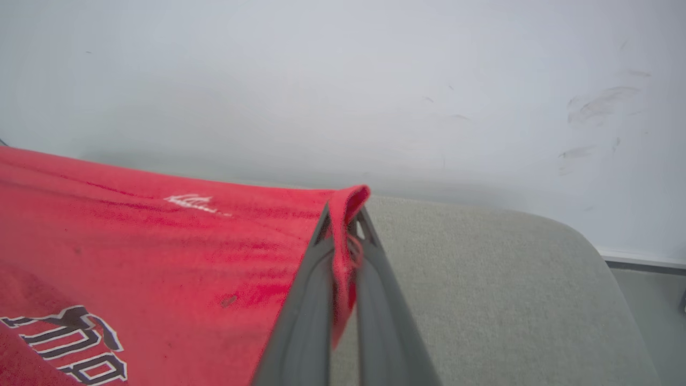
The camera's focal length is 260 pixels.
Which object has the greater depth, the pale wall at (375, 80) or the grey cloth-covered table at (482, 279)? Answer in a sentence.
Looking at the pale wall at (375, 80) and the grey cloth-covered table at (482, 279), the one further back is the pale wall.
